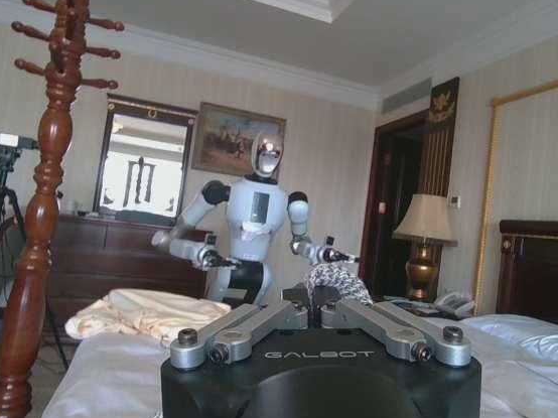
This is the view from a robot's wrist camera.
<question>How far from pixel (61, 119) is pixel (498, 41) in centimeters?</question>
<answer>272</answer>
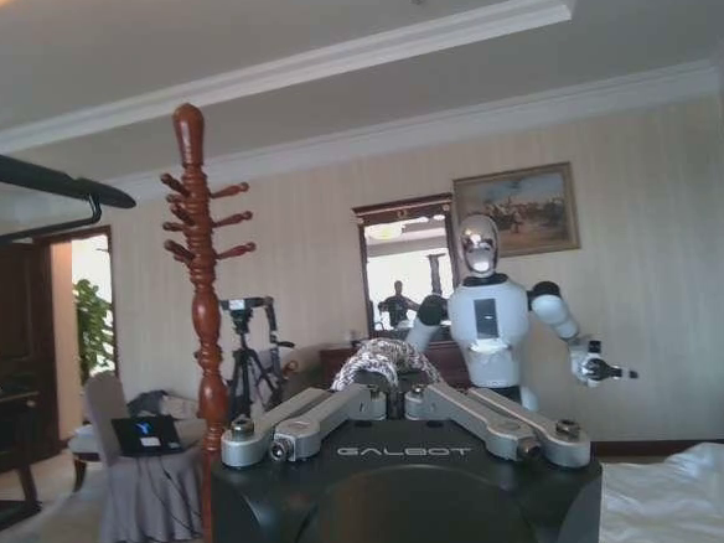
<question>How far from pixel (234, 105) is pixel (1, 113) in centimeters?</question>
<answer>153</answer>
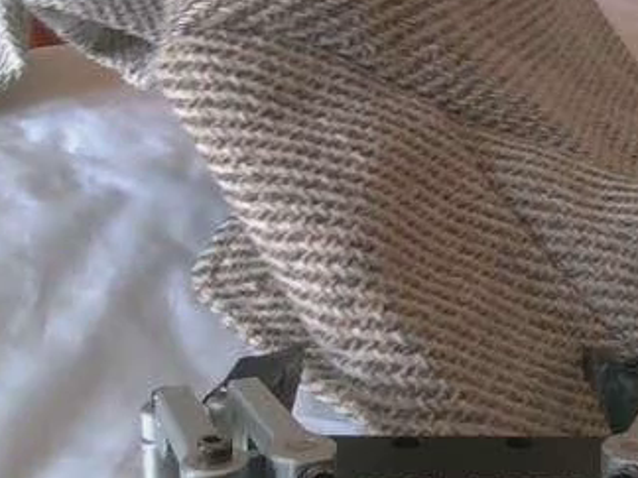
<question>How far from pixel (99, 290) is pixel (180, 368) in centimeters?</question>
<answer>6</answer>
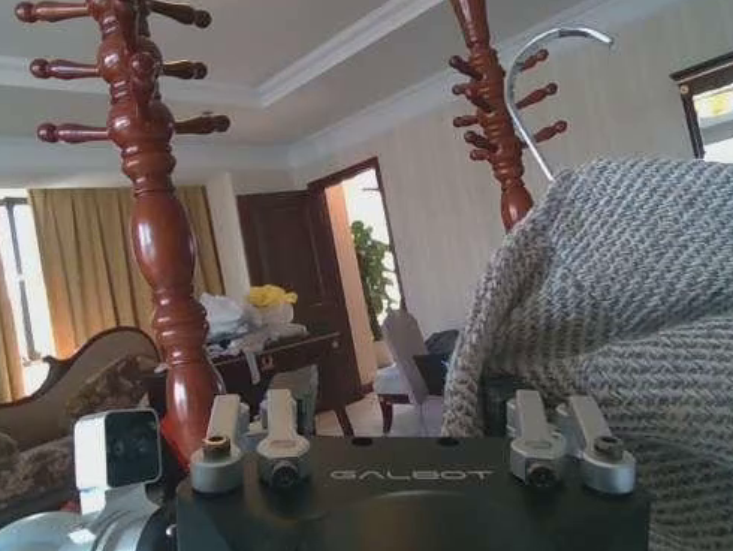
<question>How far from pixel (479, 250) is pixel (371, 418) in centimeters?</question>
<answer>155</answer>
